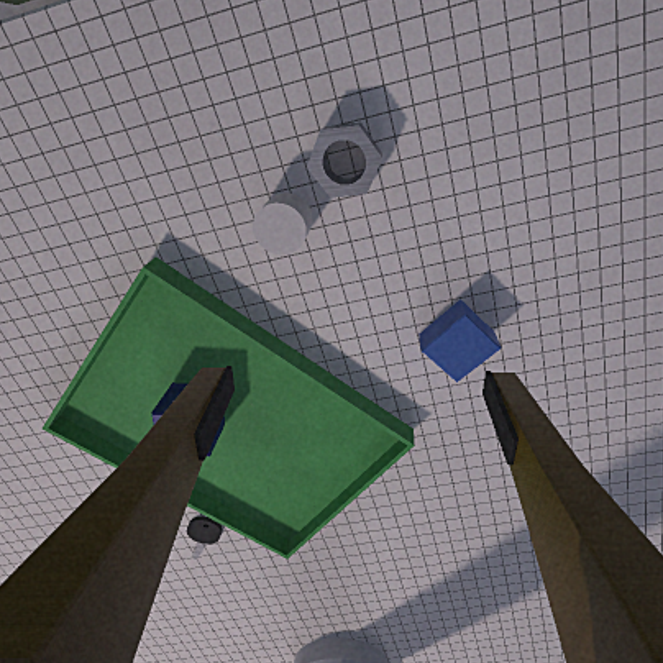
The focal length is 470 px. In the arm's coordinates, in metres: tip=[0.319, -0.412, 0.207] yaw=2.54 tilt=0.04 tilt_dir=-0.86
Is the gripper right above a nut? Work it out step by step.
Nut: at (329, 174)
Going straight down, the gripper lands at: (371, 236)
Offset right in the image ≈ -0.022 m
Offset up in the image ≈ 0.035 m
Image right, in the arm's axes = (cos(yaw), sin(yaw)) = (cos(2.54), sin(2.54)) = (-0.824, 0.566)
Image up, in the arm's axes = (-sin(yaw), cos(yaw)) = (-0.566, -0.824)
Move = offset right * image right + offset up * image up = -0.022 * (-0.824, 0.566) + 0.035 * (-0.566, -0.824) = (-0.002, -0.041) m
Goal = tip + move = (0.319, -0.412) + (-0.002, -0.041) = (0.317, -0.453) m
Distance to move = sqrt((-0.002)^2 + (-0.041)^2) = 0.041 m
Lined up (within 0.02 m)? 0.041 >= 0.02, so no
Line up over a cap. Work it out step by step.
Cap: at (283, 224)
Going straight down, the gripper lands at: (371, 236)
Offset right in the image ≈ -0.044 m
Offset up in the image ≈ 0.012 m
Image right, in the arm's axes = (cos(yaw), sin(yaw)) = (cos(2.54), sin(2.54)) = (-0.824, 0.566)
Image up, in the arm's axes = (-sin(yaw), cos(yaw)) = (-0.566, -0.824)
Move = offset right * image right + offset up * image up = -0.044 * (-0.824, 0.566) + 0.012 * (-0.566, -0.824) = (0.029, -0.035) m
Goal = tip + move = (0.319, -0.412) + (0.029, -0.035) = (0.348, -0.447) m
Distance to move = sqrt(0.029^2 + (-0.035)^2) = 0.045 m
Lined up to begin with (within 0.02 m)? 0.045 >= 0.02, so no
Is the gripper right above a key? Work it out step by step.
Key: at (204, 532)
Going straight down, the gripper lands at: (371, 236)
Offset right in the image ≈ -0.123 m
Offset up in the image ≈ -0.240 m
Image right, in the arm's axes = (cos(yaw), sin(yaw)) = (cos(2.54), sin(2.54)) = (-0.824, 0.566)
Image up, in the arm's axes = (-sin(yaw), cos(yaw)) = (-0.566, -0.824)
Move = offset right * image right + offset up * image up = -0.123 * (-0.824, 0.566) + (-0.240) * (-0.566, -0.824) = (0.237, 0.128) m
Goal = tip + move = (0.319, -0.412) + (0.237, 0.128) = (0.556, -0.284) m
Distance to move = sqrt(0.237^2 + 0.128^2) = 0.269 m
Lined up (within 0.02 m)? 0.269 >= 0.02, so no
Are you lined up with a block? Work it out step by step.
Block: at (458, 342)
Going straight down, the gripper lands at: (371, 236)
Offset right in the image ≈ 0.051 m
Offset up in the image ≈ -0.053 m
Image right, in the arm's axes = (cos(yaw), sin(yaw)) = (cos(2.54), sin(2.54)) = (-0.824, 0.566)
Image up, in the arm's axes = (-sin(yaw), cos(yaw)) = (-0.566, -0.824)
Move = offset right * image right + offset up * image up = 0.051 * (-0.824, 0.566) + (-0.053) * (-0.566, -0.824) = (-0.012, 0.073) m
Goal = tip + move = (0.319, -0.412) + (-0.012, 0.073) = (0.307, -0.339) m
Distance to move = sqrt((-0.012)^2 + 0.073^2) = 0.074 m
Lined up (within 0.02 m)? 0.074 >= 0.02, so no
